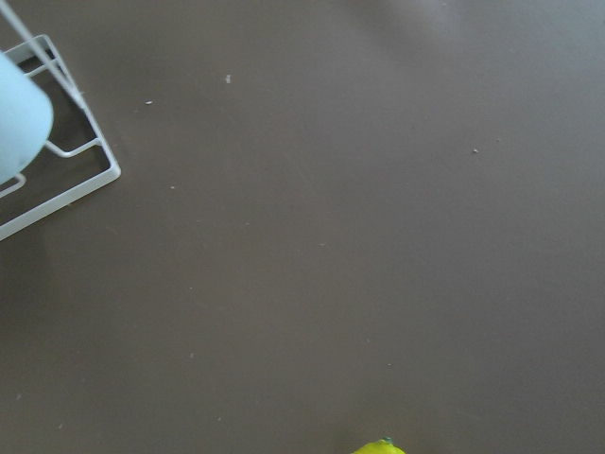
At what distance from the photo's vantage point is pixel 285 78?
1.135 feet

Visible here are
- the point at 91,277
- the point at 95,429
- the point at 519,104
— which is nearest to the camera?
the point at 95,429

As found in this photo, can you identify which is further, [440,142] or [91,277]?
[440,142]

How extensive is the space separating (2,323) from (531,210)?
375mm

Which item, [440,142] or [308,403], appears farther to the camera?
[440,142]

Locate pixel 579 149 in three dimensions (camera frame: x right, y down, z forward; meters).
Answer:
(0.210, -0.061, 0.334)

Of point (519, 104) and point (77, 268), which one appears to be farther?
point (519, 104)

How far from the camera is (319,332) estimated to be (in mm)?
293

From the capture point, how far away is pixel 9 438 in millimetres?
271

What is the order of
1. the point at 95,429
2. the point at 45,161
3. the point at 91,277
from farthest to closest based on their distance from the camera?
1. the point at 45,161
2. the point at 91,277
3. the point at 95,429

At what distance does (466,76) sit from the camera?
35.0cm

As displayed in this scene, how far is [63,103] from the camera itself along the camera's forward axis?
1.102ft

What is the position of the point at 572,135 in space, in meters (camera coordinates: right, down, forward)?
(0.207, -0.072, 0.337)

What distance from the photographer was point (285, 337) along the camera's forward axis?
292 mm

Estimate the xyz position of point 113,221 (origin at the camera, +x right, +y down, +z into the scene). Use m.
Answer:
(-0.134, -0.006, 0.311)

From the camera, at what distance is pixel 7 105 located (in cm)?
21.3

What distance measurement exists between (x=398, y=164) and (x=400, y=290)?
0.095 metres

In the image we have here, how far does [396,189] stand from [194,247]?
151 millimetres

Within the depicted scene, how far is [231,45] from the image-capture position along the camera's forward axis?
353 mm

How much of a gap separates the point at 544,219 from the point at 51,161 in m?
0.362

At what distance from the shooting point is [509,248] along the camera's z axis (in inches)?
12.29

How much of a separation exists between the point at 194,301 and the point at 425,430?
0.563 ft

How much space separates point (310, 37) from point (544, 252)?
9.57 inches
